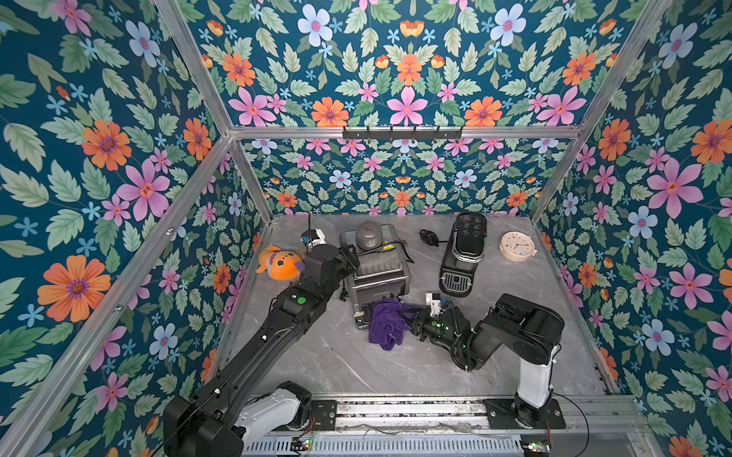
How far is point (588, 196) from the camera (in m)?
0.95
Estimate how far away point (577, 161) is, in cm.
100.7
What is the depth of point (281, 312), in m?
0.52
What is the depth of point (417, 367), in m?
0.84
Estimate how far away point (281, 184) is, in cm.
113.7
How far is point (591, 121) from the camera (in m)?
0.91
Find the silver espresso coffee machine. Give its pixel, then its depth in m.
(383, 272), 0.701 m
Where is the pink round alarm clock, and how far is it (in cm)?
(518, 246), 108.5 cm
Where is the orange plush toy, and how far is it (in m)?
(279, 265), 0.954 m
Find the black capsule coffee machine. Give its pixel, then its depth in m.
(465, 253), 0.822 m
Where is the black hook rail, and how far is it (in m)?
(368, 135), 0.939 m
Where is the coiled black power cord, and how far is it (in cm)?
(428, 237), 108.8 cm
